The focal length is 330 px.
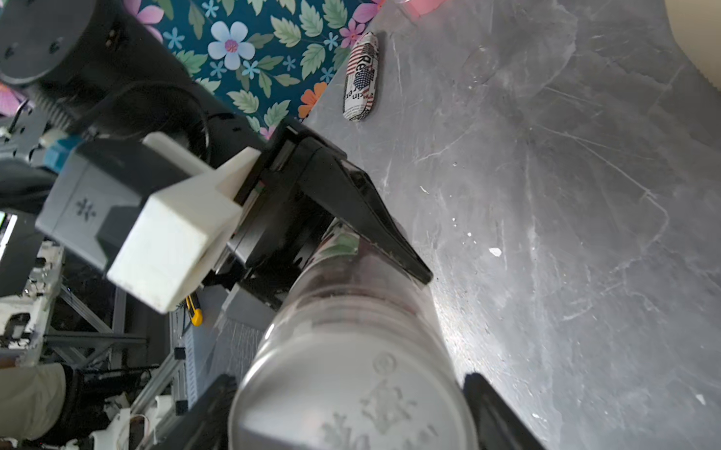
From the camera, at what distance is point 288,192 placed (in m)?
0.17

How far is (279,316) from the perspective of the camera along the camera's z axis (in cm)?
9.7

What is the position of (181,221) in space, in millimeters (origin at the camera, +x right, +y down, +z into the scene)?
(-55, -1, 98)

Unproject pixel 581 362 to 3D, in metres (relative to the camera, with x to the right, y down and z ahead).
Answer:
(0.193, 0.112, 0.311)

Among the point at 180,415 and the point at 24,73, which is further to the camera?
the point at 180,415

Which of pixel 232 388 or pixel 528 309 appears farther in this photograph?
pixel 528 309

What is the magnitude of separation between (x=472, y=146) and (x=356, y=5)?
1.427 feet

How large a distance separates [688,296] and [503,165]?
18.9 cm

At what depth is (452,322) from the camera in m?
0.39

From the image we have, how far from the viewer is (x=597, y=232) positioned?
32.4cm

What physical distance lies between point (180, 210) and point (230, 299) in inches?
3.99

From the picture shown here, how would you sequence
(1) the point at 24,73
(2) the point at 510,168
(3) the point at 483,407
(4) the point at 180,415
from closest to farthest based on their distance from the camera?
(3) the point at 483,407, (1) the point at 24,73, (2) the point at 510,168, (4) the point at 180,415

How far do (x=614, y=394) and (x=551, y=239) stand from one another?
0.13 meters

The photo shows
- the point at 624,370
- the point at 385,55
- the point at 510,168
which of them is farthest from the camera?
the point at 385,55

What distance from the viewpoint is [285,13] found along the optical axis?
622 millimetres

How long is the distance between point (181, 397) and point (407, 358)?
88.5 cm

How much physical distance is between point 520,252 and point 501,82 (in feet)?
0.67

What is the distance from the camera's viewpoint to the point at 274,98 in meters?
0.73

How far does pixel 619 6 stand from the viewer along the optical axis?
0.35 meters

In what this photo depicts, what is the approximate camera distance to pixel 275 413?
3.08 inches

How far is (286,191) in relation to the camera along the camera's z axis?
0.567ft

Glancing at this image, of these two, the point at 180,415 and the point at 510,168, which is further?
the point at 180,415

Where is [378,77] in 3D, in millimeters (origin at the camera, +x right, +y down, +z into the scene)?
(31, -249, 582)
